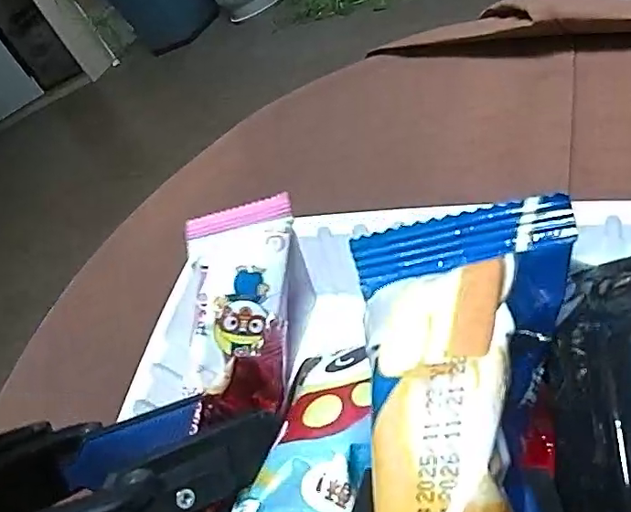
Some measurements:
Say the depth of the spot at pixel (614,229). (Unit: centimeters) A rough figure will do. Number only.
Answer: 15
i need the depth for the spot at pixel (411,174)
(Unit: centimeters) A rough figure will do. Number only.
Answer: 26
Ranking the spot at pixel (1,158) and the spot at pixel (387,496) by distance from the camera, which comes out farther?
Answer: spot at pixel (1,158)
Tell me the distance between the camera and the spot at pixel (336,35). (Unit: centimeters) A rough figure will do. Number only.
Answer: 163
depth from camera for the spot at pixel (349,117)
(Unit: centimeters) A rough figure will do. Number only.
Answer: 32
How far off is the spot at pixel (180,250) from whoever took this picture, in centimeters? A rough figure will do. Number only.
Answer: 31
